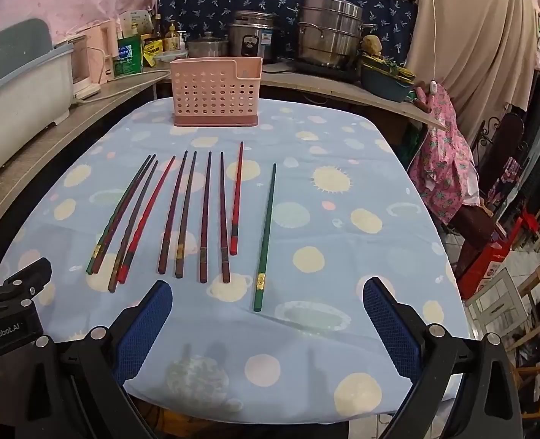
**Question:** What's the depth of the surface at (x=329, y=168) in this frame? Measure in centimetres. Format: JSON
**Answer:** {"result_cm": 38.6}

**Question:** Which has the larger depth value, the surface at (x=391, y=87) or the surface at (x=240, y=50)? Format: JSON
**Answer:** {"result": "surface at (x=240, y=50)"}

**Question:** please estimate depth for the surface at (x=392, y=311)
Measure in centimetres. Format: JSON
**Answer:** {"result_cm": 8.0}

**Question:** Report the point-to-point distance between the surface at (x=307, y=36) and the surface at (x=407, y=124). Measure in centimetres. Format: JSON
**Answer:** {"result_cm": 55.4}

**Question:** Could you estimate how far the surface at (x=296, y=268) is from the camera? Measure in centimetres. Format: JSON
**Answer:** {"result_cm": 24.9}

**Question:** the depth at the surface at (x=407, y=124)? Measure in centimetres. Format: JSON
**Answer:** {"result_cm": 82.8}

